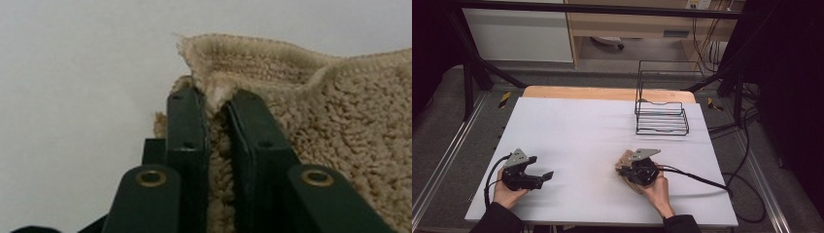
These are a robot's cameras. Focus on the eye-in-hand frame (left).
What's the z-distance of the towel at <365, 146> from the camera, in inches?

The depth is 4.5 in.

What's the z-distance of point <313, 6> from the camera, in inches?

6.9 in from the camera.

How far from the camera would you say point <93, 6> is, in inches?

The camera is 7.3 in from point <93, 6>.

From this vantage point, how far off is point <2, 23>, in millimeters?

Estimated at 184 mm.

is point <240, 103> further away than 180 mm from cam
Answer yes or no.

No

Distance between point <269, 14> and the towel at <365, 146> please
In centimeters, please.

8.5 cm or so.

